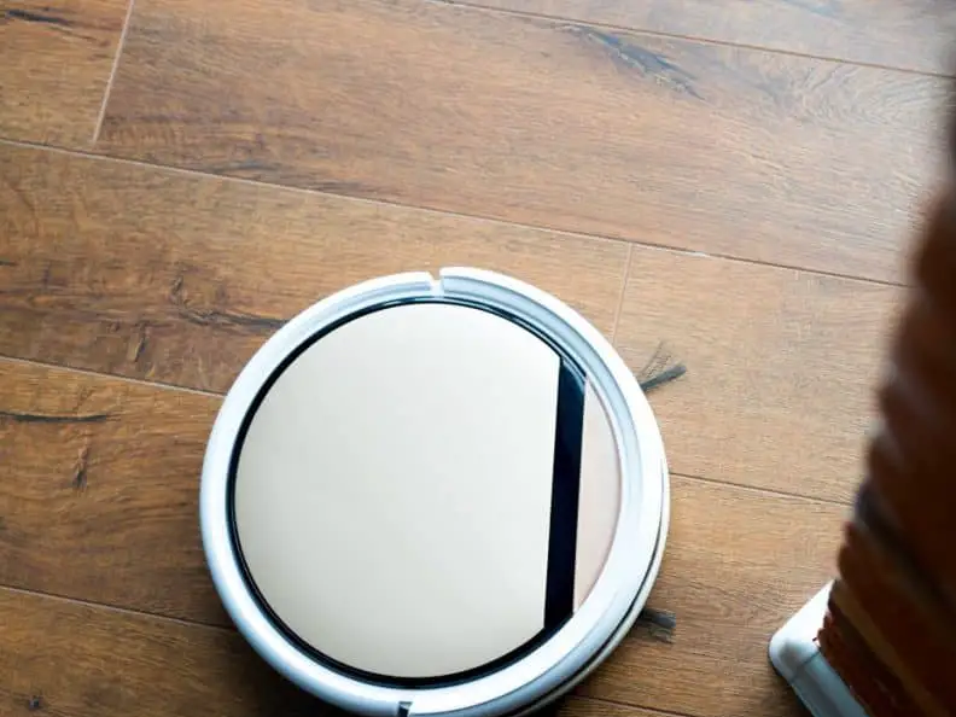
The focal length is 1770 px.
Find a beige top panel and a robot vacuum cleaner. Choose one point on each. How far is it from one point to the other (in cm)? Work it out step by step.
Beige top panel: at (407, 489), depth ≈ 112.9 cm
Robot vacuum cleaner: at (433, 501), depth ≈ 112.8 cm
Difference in the image plane ≈ 1.9 cm
Depth difference = 112.9 − 112.8 = 0.1 cm
Total distance = √(difference in the image plane² + depth difference²) = √(1.9² + 0.1²) = 1.9 cm
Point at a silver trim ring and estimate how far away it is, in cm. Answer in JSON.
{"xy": [586, 619], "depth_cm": 112.7}
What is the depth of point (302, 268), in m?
1.29
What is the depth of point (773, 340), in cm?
125.3
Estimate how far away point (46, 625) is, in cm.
123.5
